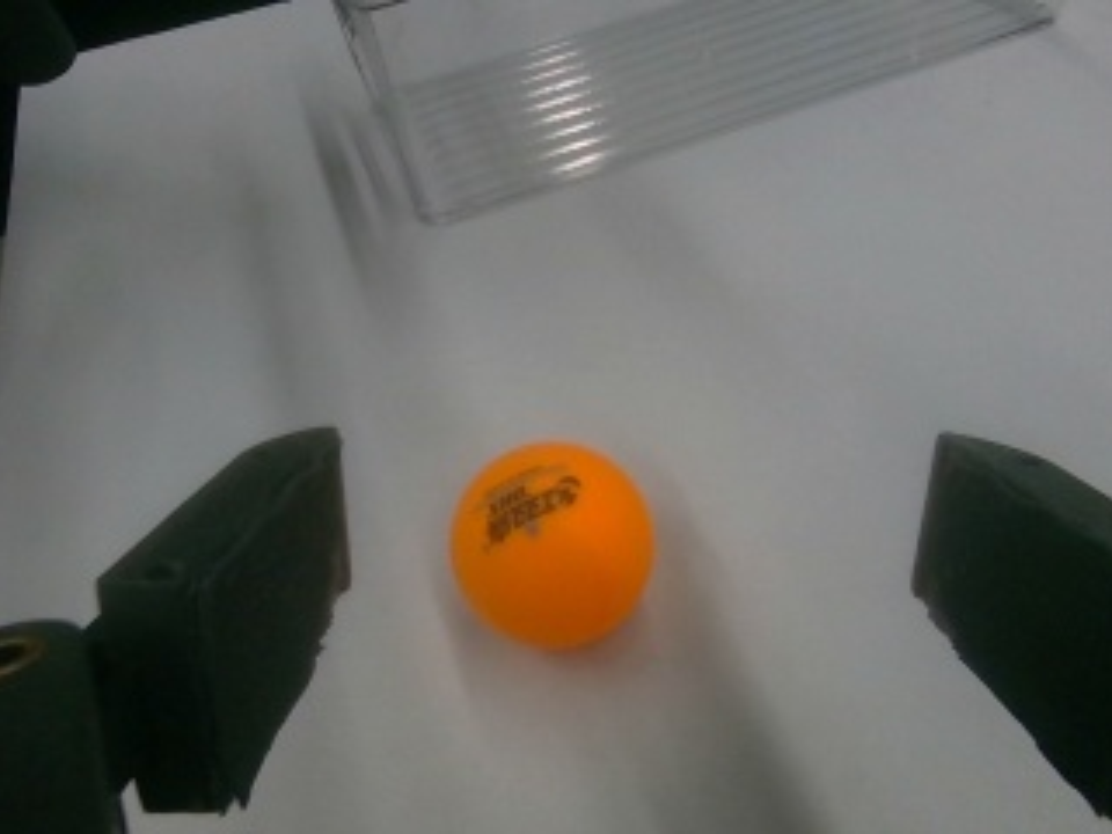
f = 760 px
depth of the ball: 0.130 m
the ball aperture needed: 0.037 m
